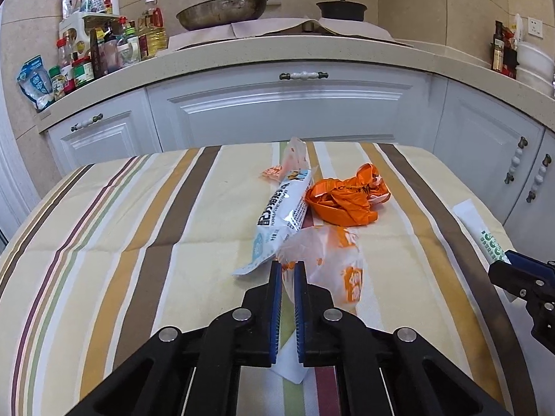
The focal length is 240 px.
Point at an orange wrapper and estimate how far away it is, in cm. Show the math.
Position in the image: (342, 202)
Edges: (341, 180), (358, 225)
Span in the image = √((358 − 341)² + (225 − 180)²) = 48 px
Real span ≈ 4.3 cm
Distance from the camera = focal length × real span / span in the image = 240 × 4.3 / 48 = 21.5 cm
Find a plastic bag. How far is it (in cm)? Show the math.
Position in the image: (329, 251)
Edges: (277, 258), (362, 271)
Span in the image = √((362 − 277)² + (271 − 258)²) = 86 px
Real span ≈ 5.3 cm
Distance from the camera = focal length × real span / span in the image = 240 × 5.3 / 86 = 14.8 cm
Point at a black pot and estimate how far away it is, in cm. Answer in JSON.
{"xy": [340, 10], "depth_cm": 58.8}
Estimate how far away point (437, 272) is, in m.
0.168
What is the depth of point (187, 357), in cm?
6.3
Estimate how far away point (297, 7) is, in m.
0.769
